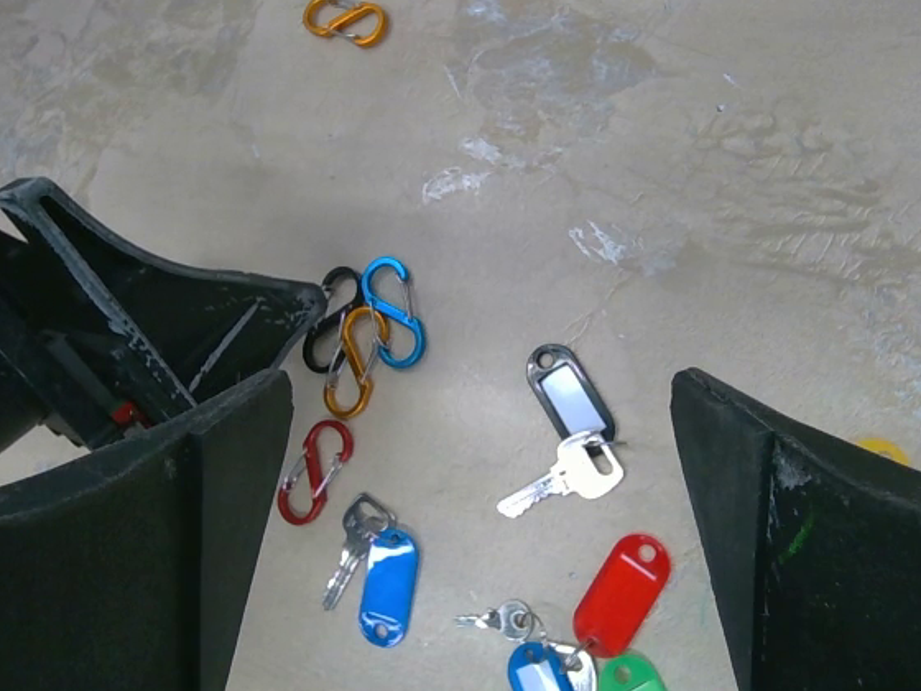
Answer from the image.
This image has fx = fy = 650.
please estimate depth for the orange S-shaped clip at x=359, y=10 -> 32.8 centimeters
How wide is the blue-tagged key at x=384, y=617, so I know how far to open the claw? -> 2.2 centimeters
If you measured the blue-tagged key at x=384, y=617 with a tape, what would you get along its longest side? -> 4.8 centimeters
What does the red tag at x=625, y=589 measure lengthwise? -> 4.9 centimeters
